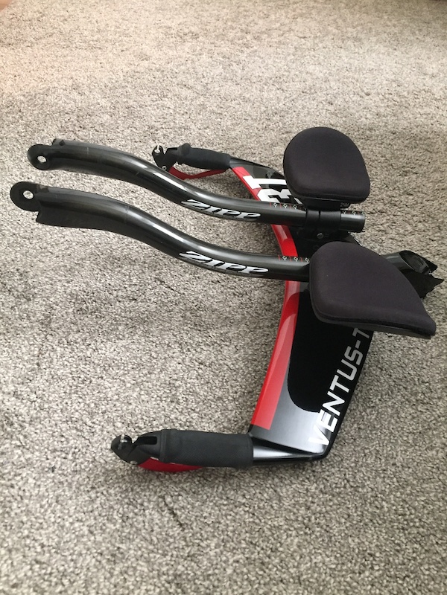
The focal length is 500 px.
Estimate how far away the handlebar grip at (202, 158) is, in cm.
65.3
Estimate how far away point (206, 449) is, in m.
0.363
